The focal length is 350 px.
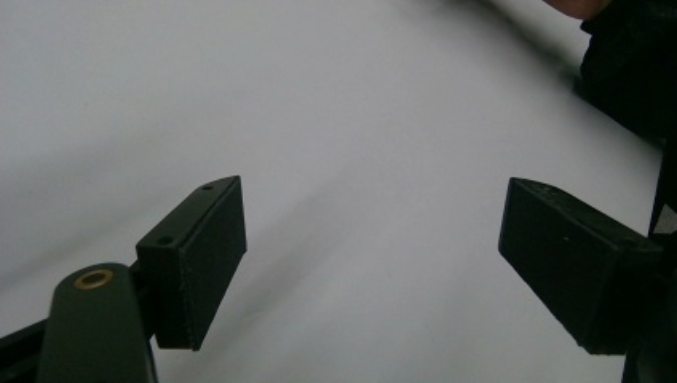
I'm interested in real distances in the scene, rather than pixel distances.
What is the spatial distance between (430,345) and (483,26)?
0.31m

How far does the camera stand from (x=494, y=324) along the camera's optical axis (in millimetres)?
165

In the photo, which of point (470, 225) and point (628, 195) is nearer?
point (470, 225)

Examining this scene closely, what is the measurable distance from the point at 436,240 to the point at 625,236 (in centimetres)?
11.4

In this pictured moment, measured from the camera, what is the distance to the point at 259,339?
5.09 inches

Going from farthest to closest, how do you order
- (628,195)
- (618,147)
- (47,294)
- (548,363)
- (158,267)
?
1. (618,147)
2. (628,195)
3. (548,363)
4. (47,294)
5. (158,267)

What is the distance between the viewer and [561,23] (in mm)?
398

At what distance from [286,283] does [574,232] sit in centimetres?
10.5

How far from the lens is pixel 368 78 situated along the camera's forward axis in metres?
0.23

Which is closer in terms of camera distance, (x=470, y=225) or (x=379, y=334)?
(x=379, y=334)

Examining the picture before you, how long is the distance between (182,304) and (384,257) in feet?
0.37

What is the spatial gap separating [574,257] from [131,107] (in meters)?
0.18

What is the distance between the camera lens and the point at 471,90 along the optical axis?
26.9 cm

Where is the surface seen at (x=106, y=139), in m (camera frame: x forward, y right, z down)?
(0.153, -0.103, -0.023)

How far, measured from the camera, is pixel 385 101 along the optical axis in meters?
0.23

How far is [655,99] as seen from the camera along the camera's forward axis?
0.29 m

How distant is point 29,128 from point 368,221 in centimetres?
15.4

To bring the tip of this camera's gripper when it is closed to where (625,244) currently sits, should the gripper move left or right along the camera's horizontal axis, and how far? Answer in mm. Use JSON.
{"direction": "right", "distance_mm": 44}

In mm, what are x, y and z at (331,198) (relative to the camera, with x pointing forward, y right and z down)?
(174, -3, 4)

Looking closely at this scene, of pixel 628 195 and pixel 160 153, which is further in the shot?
pixel 628 195

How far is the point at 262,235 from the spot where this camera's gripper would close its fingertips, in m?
0.06

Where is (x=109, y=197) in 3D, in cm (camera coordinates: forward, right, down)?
(14.0, -9.3, 0.3)

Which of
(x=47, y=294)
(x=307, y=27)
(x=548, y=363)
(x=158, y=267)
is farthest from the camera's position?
(x=307, y=27)

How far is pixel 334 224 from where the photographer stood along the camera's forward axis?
6.56 inches

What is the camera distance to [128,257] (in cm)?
13.0

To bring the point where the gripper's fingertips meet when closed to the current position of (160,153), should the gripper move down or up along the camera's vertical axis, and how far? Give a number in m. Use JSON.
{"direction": "up", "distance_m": 0.023}

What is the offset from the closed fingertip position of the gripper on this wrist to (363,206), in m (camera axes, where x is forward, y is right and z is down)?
(0.065, 0.003, 0.001)
